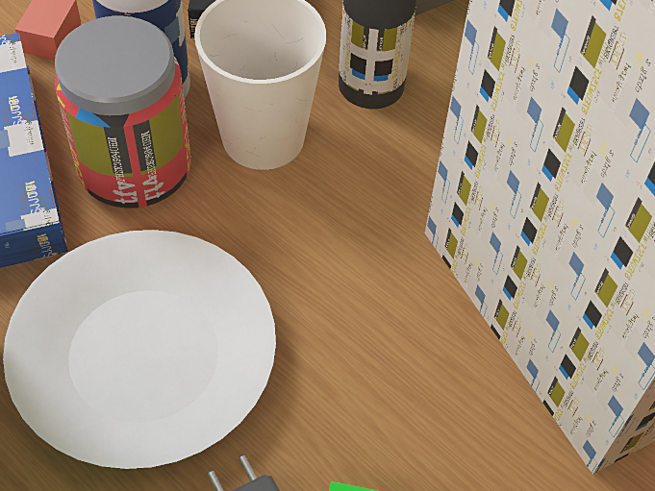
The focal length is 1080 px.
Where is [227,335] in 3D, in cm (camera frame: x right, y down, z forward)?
(-5.9, 5.4, 64.2)

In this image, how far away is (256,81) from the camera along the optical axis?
2.077 feet

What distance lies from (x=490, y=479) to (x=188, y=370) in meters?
0.183

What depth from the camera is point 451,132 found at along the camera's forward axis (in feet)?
1.976

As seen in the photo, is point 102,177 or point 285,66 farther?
point 285,66

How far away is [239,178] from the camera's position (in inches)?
28.17

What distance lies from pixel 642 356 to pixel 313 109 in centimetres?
32.4

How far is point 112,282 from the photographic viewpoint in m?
0.658

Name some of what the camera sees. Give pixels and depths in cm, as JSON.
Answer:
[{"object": "cup", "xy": [261, 51], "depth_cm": 71.0}, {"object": "block", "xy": [47, 23], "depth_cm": 75.6}, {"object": "jar", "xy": [123, 110], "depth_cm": 61.9}]

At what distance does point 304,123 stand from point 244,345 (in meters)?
0.156

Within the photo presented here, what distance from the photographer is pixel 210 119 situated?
0.742 metres

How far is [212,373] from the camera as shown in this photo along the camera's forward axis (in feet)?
2.071

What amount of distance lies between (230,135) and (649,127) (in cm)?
32.3

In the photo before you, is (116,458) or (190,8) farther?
(190,8)

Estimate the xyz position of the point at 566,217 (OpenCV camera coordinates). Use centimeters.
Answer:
(11.5, -1.3, 52.4)

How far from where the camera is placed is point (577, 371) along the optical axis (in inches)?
22.67

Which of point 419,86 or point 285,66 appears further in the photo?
point 419,86

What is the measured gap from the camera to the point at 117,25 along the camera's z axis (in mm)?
643
